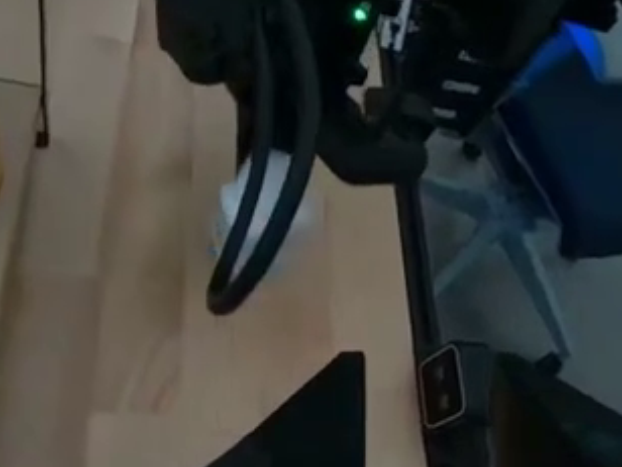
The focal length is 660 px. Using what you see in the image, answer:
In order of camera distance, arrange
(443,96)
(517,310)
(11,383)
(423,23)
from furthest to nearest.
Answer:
(517,310)
(443,96)
(423,23)
(11,383)

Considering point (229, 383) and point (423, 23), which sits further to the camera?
point (423, 23)

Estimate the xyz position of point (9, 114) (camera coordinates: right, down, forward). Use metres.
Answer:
(-0.165, -0.065, 0.380)

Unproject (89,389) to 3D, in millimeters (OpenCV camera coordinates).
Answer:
(-117, 84, 356)

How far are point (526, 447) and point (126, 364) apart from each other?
316 mm

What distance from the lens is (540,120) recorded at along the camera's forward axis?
99.7 cm

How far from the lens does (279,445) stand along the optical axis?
0.071 meters

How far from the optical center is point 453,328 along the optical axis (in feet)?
4.541

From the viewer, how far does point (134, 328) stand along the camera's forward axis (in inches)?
14.99

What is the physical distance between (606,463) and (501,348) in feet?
4.610

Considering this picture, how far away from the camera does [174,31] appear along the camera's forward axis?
0.308 meters

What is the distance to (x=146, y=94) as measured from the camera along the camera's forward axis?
470mm

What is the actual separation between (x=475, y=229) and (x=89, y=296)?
1.178m

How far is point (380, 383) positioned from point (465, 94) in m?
0.443

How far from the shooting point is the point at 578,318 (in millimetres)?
1506

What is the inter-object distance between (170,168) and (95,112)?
6.1cm

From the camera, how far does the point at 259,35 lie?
0.988 feet

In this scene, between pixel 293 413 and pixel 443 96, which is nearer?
pixel 293 413

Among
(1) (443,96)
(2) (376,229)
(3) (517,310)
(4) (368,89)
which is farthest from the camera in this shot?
(3) (517,310)

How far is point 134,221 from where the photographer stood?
1.366 feet

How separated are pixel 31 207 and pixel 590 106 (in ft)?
3.020

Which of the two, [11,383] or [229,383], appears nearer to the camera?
[11,383]

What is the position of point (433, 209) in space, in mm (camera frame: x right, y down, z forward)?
(276, -53, 1457)
